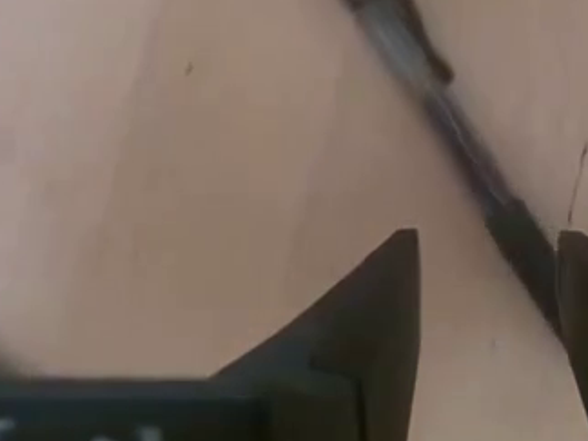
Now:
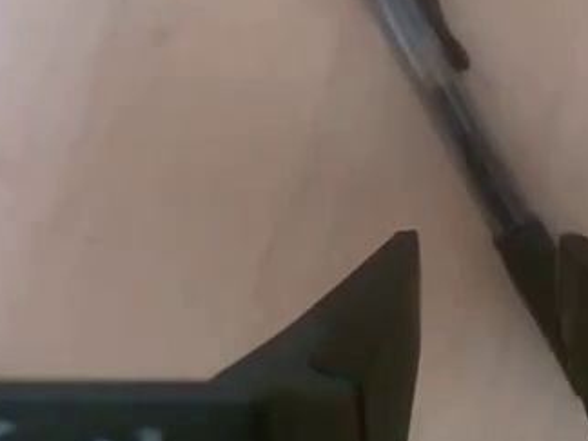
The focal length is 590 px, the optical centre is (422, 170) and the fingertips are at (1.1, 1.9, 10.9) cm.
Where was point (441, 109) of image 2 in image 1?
[432, 116]
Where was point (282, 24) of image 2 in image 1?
[295, 53]
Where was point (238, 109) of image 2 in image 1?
[259, 127]
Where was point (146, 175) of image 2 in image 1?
[179, 189]
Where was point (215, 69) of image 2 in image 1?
[237, 95]
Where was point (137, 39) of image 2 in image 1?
[166, 75]
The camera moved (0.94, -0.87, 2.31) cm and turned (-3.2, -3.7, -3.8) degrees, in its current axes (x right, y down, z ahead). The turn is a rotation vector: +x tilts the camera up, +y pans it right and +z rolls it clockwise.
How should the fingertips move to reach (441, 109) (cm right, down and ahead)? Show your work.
In image 1: (432, 116)
Lens distortion: small
Without the rotation = (432, 116) rotated by (3.2, 3.7, 3.8) degrees = (475, 84)
Parallax in x = 475 - 441 = 34 px
Pixels from centre = 475 - 422 = 53 px
Depth = (focal length * move right - pixels from centre * move ahead) / parallax = (590 * 0.94 - 53 * 2.31) / 34 = (554.6 - 122.43) / 34 = 432.17 / 34 = 12.7 cm
Right of the camera = (x - centre x) * depth / focal length = (441 - 422) * 12.7 / 590 = 0.4 cm
Down from the camera = (y - centre y) * depth / focal length = (109 - 170) * 12.7 / 590 = -1.3 cm
Offset = (right, down, depth) - fingertips = (0.4, -1.3, 12.7) - (1.1, 1.9, 10.9) = (-0.7, -3.2, 1.8) cm
Between the fingers? no
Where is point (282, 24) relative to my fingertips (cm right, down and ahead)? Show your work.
In image 1: (295, 53)
Lens distortion: small
Without the rotation = (295, 53) rotated by (3.2, 3.7, 3.8) degrees = (342, 13)
Parallax in x = 342 - 282 = 60 px
Pixels from centre = 342 - 422 = -80 px
Depth = (focal length * move right - pixels from centre * move ahead) / parallax = (590 * 0.94 - (-80) * 2.31) / 60 = (554.6 - (-184.8)) / 60 = 739.4 / 60 = 12.3 cm
Right of the camera = (x - centre x) * depth / focal length = (282 - 422) * 12.3 / 590 = -2.9 cm
Down from the camera = (y - centre y) * depth / focal length = (24 - 170) * 12.3 / 590 = -3.0 cm
Offset = (right, down, depth) - fingertips = (-2.9, -3.0, 12.3) - (1.1, 1.9, 10.9) = (-4.0, -4.9, 1.4) cm
Between the fingers? no
